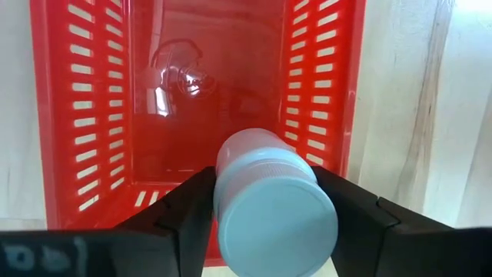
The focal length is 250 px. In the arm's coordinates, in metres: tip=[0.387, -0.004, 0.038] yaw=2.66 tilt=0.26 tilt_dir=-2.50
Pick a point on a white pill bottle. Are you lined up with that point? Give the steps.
White pill bottle: pixel (270, 208)
Spot straight below the gripper: (267, 180)
Error right in the picture ~ -0.007 m
Error up in the picture ~ 0.005 m (measured parallel to the ground, though from here the point appears below the landing spot)
Picture right, in the arm's axes = (cos(yaw), sin(yaw)) = (cos(2.66), sin(2.66)) = (-0.886, 0.463)
Picture up, in the arm's axes = (-sin(yaw), cos(yaw)) = (-0.463, -0.886)
Move = error right * picture right + error up * picture up = -0.007 * (-0.886, 0.463) + 0.005 * (-0.463, -0.886) = (0.004, -0.008) m
New position = tip + move = (0.387, -0.004) + (0.004, -0.008) = (0.391, -0.012) m
Distance to move = sqrt(0.004**2 + (-0.008)**2) = 0.009 m
Lined up (within 0.02 m)? 0.009 < 0.02, so yes
